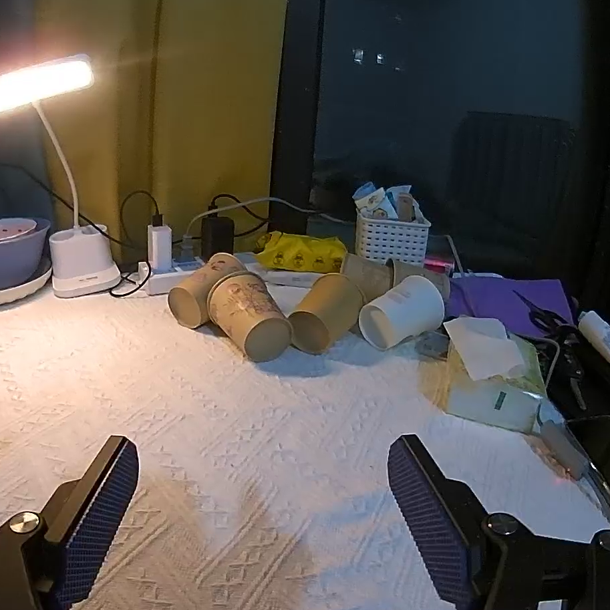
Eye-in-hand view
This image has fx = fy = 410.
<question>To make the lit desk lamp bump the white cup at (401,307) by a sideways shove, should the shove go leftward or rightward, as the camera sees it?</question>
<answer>Rightward</answer>
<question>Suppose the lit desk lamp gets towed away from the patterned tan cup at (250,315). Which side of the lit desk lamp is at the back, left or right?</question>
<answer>Right</answer>
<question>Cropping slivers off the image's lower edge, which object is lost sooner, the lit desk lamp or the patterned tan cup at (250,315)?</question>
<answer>The patterned tan cup</answer>
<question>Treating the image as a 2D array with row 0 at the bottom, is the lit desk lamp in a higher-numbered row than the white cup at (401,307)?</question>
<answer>Yes</answer>
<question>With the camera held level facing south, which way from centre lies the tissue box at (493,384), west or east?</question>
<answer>West</answer>
